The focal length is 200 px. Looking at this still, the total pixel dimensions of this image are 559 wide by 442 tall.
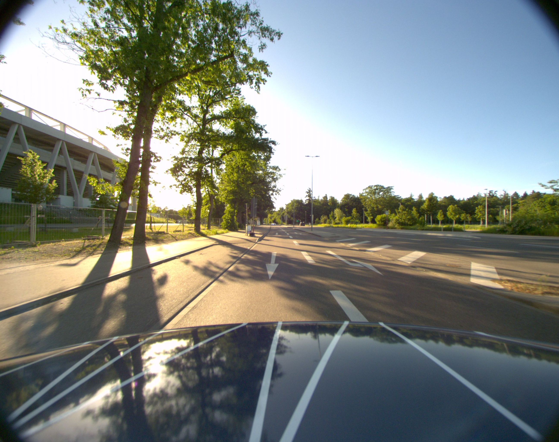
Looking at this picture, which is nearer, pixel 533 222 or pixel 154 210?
pixel 533 222

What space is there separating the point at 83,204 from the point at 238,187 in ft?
167

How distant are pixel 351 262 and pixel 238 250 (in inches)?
252

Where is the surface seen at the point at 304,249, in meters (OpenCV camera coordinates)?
(1.44, 1.59, 11.78)

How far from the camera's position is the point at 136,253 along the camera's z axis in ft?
29.8

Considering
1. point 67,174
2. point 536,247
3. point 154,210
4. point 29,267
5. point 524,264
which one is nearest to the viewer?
point 29,267

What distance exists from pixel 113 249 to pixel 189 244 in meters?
3.96

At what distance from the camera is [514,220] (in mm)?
20266

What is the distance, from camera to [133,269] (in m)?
6.37

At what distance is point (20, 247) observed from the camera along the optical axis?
8.95m

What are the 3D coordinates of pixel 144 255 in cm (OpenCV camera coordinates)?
(-599, 143, 861)

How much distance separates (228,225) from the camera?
3161cm

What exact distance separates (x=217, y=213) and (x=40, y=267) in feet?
188

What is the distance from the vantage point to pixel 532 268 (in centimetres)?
648

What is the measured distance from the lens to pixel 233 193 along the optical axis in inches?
1269

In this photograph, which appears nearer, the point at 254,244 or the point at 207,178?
the point at 254,244

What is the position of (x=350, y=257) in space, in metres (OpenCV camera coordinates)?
(3.19, 1.58, 8.96)

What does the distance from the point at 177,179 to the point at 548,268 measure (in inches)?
943

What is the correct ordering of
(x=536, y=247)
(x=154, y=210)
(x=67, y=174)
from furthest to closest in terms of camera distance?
1. (x=67, y=174)
2. (x=154, y=210)
3. (x=536, y=247)

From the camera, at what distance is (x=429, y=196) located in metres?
32.2

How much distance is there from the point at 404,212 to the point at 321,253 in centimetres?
3566

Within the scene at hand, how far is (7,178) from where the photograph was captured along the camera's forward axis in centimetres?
4877
